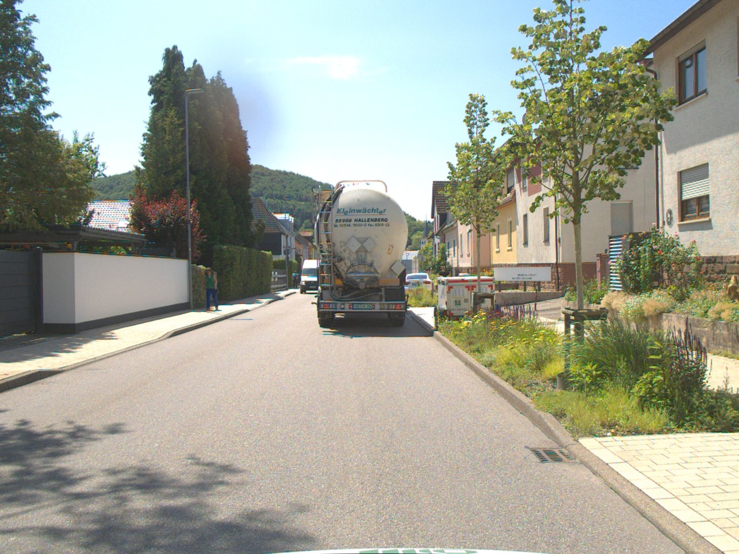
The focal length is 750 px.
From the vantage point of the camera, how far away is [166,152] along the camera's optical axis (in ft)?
127

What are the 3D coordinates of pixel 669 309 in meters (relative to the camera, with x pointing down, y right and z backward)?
(0.59, 5.76, -14.28)

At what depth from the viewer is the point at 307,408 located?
8.57 m

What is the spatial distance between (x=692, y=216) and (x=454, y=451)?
1523 centimetres

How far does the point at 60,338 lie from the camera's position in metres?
16.9

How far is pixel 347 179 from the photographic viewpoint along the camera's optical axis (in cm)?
1981

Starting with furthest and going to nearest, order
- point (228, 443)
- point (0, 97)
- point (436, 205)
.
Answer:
point (436, 205) > point (0, 97) > point (228, 443)

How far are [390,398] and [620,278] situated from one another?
9.43 meters

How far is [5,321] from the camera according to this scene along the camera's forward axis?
1609 cm

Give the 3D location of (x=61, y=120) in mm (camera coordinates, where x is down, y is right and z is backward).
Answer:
(-3661, -7556, -18380)

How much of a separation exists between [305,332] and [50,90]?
836 cm

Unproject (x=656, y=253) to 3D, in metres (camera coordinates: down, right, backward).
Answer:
(-0.50, 6.43, -16.65)

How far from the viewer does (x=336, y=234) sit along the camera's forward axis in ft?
63.0

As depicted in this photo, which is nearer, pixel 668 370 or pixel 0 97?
pixel 668 370

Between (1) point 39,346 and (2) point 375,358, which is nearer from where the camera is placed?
(2) point 375,358

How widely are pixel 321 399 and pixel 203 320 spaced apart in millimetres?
15358

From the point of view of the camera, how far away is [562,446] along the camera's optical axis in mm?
6709

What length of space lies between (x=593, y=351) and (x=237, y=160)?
40.7 m

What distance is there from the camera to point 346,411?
8625 millimetres

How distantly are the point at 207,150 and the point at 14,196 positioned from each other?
26062 mm

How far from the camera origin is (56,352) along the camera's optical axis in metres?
14.1

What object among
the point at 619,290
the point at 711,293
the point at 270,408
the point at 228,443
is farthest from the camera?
the point at 619,290

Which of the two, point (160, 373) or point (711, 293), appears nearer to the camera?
point (160, 373)
